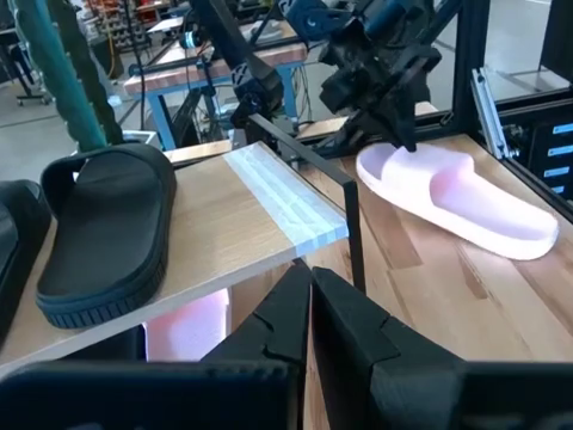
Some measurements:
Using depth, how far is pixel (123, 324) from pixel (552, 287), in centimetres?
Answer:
About 40.7 centimetres
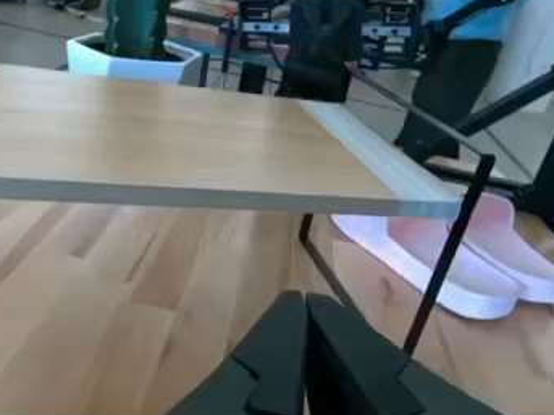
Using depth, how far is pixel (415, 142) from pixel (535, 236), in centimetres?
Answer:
About 20.2 centimetres
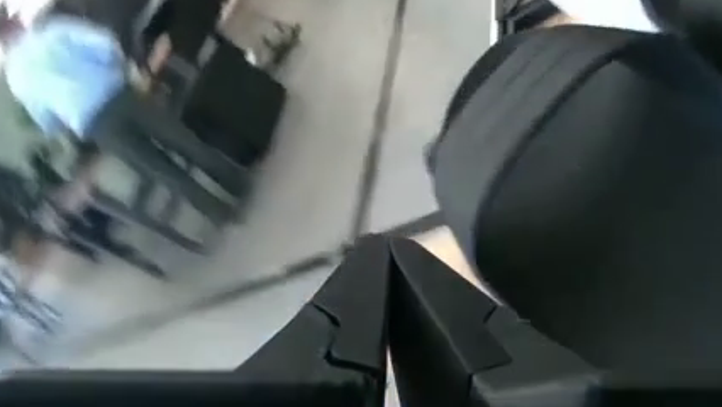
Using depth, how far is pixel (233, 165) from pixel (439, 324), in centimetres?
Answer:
About 327.3 centimetres
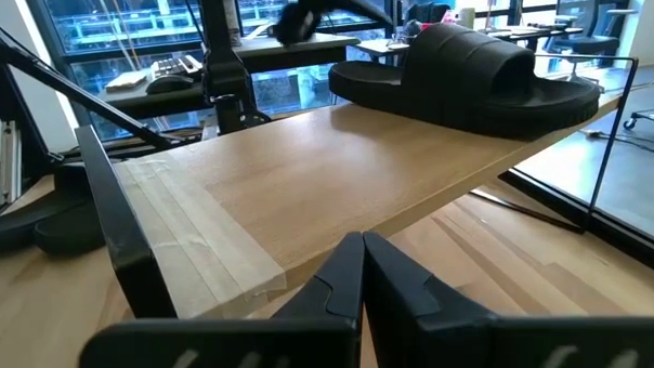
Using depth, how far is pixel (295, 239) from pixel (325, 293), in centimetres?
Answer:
About 9.8 centimetres
